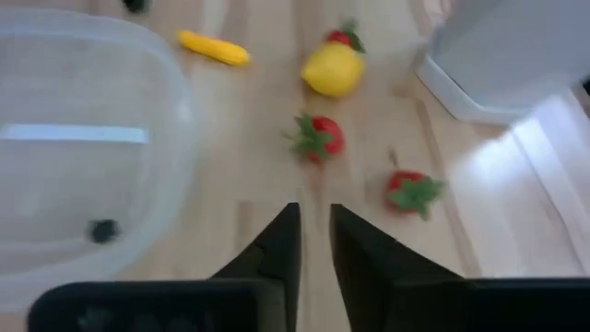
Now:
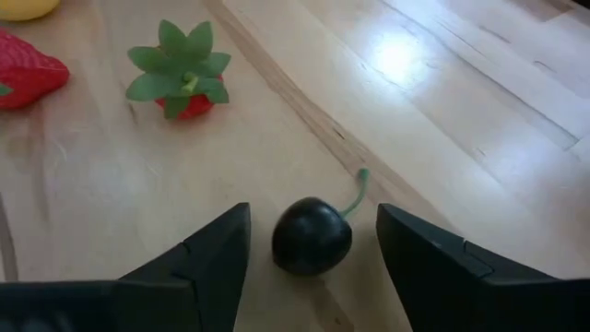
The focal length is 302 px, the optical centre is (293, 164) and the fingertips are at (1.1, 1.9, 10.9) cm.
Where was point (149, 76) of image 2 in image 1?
[401, 191]
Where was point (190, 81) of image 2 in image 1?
[416, 201]
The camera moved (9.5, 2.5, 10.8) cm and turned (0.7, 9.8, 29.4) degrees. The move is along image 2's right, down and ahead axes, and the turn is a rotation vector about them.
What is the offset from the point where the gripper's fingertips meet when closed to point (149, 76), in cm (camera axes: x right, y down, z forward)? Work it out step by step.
Same point in image 1: (401, 191)
Lens distortion: small
With the camera's turn undone = (401, 191) rotated by (-0.7, -9.8, -29.4) degrees = (348, 152)
Shift in x = 348 - 149 = 199 px
Pixels from centre = 348 - 293 = 55 px
Depth = (focal length * move right - pixels from centre * move ahead) / shift = (302 * 9.5 - 55 * 10.8) / 199 = (2869 - 594) / 199 = 2275 / 199 = 11.4 cm
Right of the camera = (x - centre x) * depth / focal length = (149 - 293) * 11.4 / 302 = -5.4 cm
Down from the camera = (y - centre y) * depth / focal length = (76 - 164) * 11.4 / 302 = -3.3 cm
Offset = (right, down, depth) - fingertips = (-5.4, -3.3, 11.4) - (1.1, 1.9, 10.9) = (-6.5, -5.2, 0.5) cm
If I closed now, would that point be between the fingertips? no
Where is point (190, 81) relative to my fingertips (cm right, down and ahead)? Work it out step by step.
Same point in image 1: (416, 201)
Lens distortion: small
With the camera's turn undone = (416, 201) rotated by (-0.7, -9.8, -29.4) degrees = (364, 153)
Shift in x = 364 - 190 = 174 px
Pixels from centre = 364 - 293 = 71 px
Depth = (focal length * move right - pixels from centre * move ahead) / shift = (302 * 9.5 - 71 * 10.8) / 174 = (2869 - 766.8) / 174 = 2102.2 / 174 = 12.1 cm
Right of the camera = (x - centre x) * depth / focal length = (190 - 293) * 12.1 / 302 = -4.1 cm
Down from the camera = (y - centre y) * depth / focal length = (81 - 164) * 12.1 / 302 = -3.3 cm
Offset = (right, down, depth) - fingertips = (-4.1, -3.3, 12.1) - (1.1, 1.9, 10.9) = (-5.2, -5.2, 1.2) cm
If I closed now, would that point be between the fingertips? no
